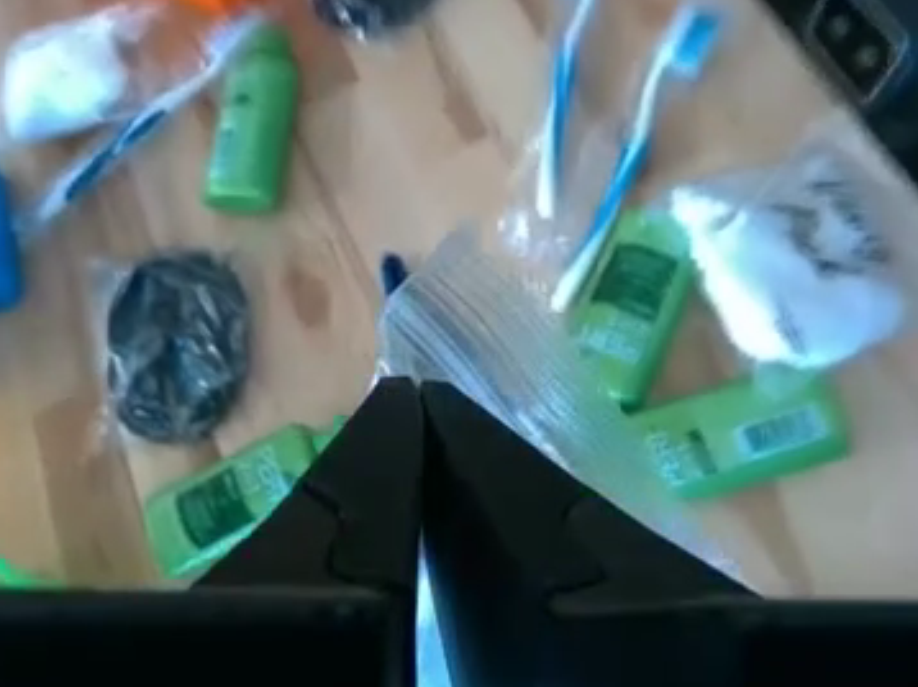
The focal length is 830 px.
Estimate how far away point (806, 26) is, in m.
0.383
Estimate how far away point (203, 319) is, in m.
0.387
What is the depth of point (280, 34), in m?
0.445
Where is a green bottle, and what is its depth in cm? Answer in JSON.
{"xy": [262, 78], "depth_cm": 42.7}
